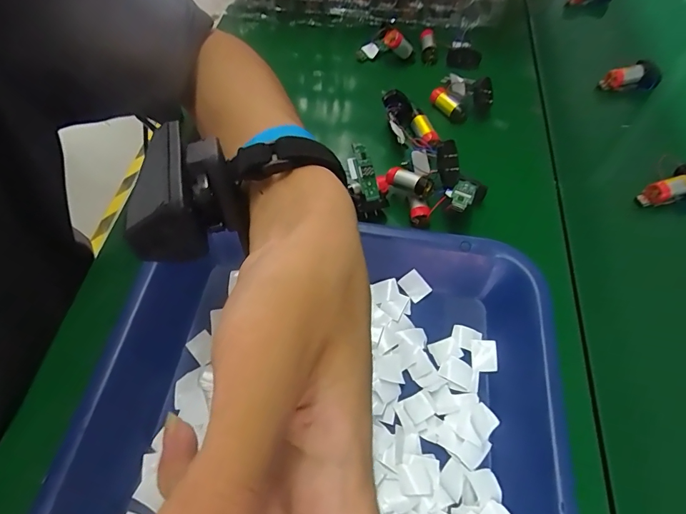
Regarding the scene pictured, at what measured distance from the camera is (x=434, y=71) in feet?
1.368

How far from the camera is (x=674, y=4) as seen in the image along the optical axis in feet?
1.686

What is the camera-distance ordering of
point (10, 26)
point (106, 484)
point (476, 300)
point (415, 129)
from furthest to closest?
point (415, 129)
point (476, 300)
point (106, 484)
point (10, 26)

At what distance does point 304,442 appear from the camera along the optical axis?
11.7cm

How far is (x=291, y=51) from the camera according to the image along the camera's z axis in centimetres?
47.3

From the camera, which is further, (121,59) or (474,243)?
(474,243)

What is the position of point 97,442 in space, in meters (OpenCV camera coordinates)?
(-0.139, 0.105, 0.234)

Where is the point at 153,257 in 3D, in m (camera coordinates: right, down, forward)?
(-0.077, 0.000, 0.169)

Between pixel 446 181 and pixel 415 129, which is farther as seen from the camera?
pixel 415 129

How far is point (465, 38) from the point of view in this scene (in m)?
0.436

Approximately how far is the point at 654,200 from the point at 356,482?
0.349 meters

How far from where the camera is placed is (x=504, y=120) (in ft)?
1.279

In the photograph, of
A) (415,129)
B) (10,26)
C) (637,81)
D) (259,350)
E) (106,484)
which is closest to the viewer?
(259,350)

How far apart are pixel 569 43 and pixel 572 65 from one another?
0.170 ft

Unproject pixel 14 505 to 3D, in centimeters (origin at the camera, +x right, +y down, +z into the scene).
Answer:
(-19.9, 15.1, 25.1)

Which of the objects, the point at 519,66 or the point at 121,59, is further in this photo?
the point at 519,66

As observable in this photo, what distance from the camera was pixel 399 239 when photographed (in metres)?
0.276

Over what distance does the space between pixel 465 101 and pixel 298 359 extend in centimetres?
34.8

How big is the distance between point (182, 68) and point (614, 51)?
59.7 cm

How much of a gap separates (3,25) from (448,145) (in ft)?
0.850

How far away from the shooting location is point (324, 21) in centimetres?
44.8

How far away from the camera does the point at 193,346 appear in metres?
0.260
